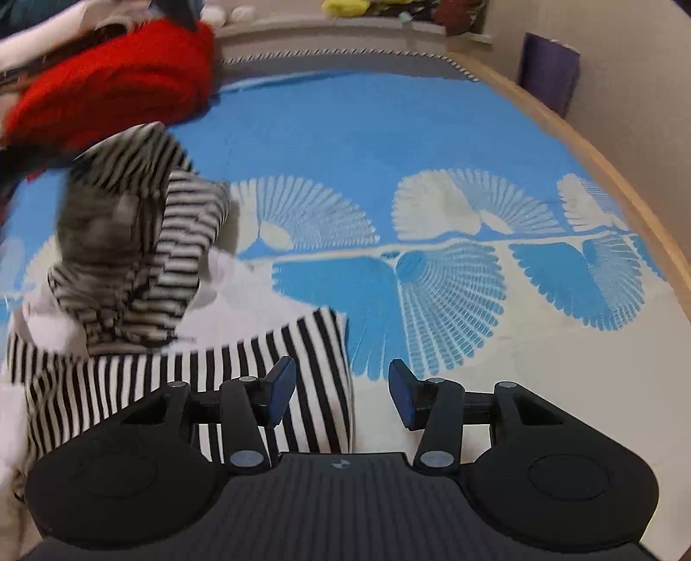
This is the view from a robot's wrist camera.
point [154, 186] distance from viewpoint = 13 in.
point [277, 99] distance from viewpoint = 25 in.
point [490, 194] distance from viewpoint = 17 in.
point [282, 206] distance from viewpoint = 16 in.
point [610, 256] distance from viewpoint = 14 in.
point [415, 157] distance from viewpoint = 19 in.
